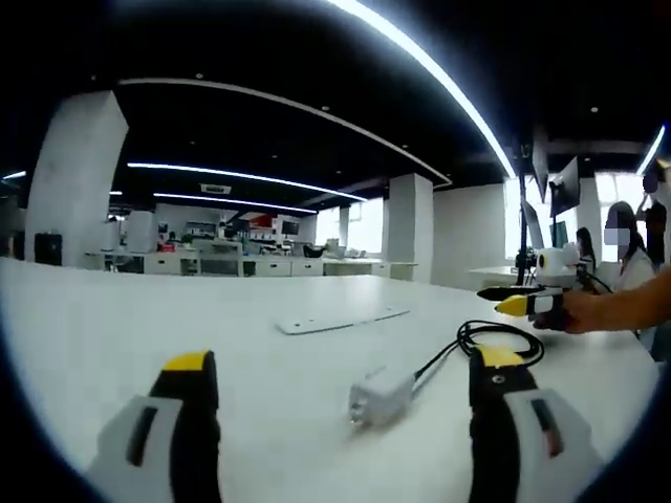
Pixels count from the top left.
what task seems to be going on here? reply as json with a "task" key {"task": "handling a white device with a black cable on a table using grippers"}
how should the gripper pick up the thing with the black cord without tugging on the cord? grip it by its white body
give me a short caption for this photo robot gripper over a white office table
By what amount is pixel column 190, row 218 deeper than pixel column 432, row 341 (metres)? 5.59m
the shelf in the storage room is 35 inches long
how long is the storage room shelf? 35 inches
